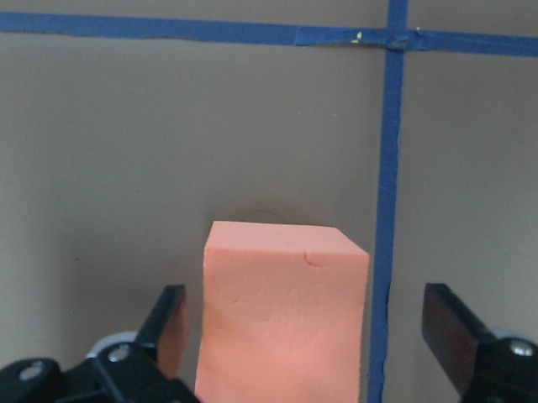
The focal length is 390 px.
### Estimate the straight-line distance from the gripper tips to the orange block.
2.2 centimetres.

